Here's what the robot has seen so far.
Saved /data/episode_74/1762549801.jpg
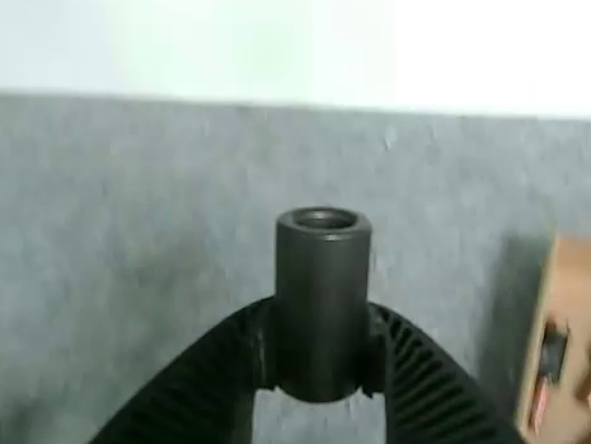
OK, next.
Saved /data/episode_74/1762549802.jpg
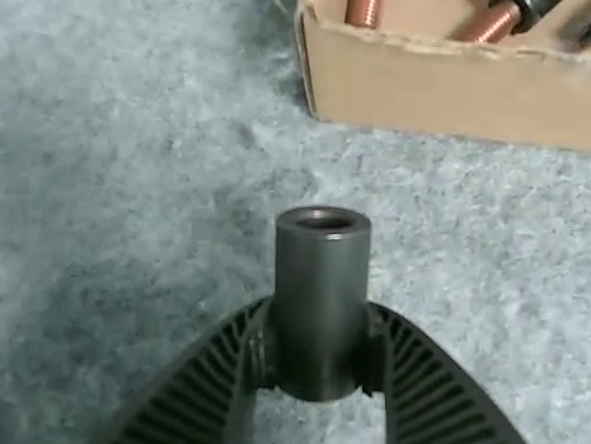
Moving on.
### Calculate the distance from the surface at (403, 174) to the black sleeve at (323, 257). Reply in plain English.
Roughly 7.1 centimetres in a straight line.

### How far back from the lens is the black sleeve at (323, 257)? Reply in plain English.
About 10.4 centimetres.

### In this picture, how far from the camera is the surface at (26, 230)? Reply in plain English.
Approximately 17.0 centimetres.

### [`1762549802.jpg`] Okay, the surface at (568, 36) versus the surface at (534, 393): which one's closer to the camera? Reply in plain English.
The closer one is the surface at (534, 393).

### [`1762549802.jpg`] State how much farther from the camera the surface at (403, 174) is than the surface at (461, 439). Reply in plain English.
About 8.1 centimetres further away.

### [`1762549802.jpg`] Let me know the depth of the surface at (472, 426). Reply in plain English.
I'd say 8.7 centimetres.

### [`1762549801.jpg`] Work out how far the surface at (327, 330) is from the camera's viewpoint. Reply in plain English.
It's about 10.5 centimetres away.

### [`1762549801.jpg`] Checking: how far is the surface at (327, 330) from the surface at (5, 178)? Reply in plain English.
About 54.0 centimetres, straight-line.

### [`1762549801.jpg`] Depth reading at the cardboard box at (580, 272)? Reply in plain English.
About 39.2 centimetres.

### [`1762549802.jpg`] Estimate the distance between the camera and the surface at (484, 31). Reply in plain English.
Its depth is about 16.9 centimetres.

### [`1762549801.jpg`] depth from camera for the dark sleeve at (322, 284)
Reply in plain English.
Approximately 10.2 centimetres.

